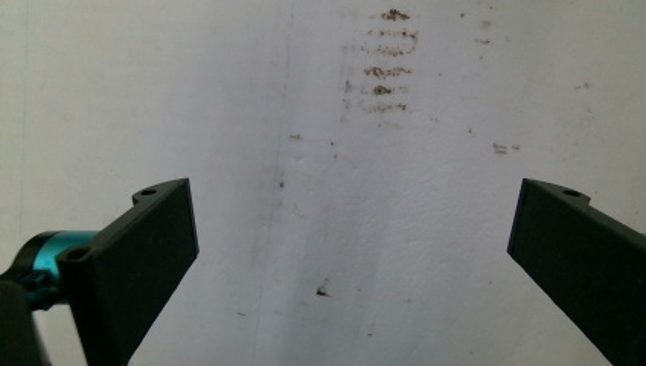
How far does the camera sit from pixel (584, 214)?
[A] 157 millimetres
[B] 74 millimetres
B
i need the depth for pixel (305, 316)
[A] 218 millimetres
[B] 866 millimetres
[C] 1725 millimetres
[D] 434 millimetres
A
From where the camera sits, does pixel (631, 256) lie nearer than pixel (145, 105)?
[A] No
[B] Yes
B
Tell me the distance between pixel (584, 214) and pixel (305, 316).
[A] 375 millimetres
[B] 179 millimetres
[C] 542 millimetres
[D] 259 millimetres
B
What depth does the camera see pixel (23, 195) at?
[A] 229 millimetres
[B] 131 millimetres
A
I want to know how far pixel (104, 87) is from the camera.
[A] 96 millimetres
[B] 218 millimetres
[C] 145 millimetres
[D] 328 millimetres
B
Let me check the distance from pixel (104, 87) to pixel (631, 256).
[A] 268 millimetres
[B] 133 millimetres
A
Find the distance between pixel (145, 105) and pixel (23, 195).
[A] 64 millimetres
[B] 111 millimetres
B
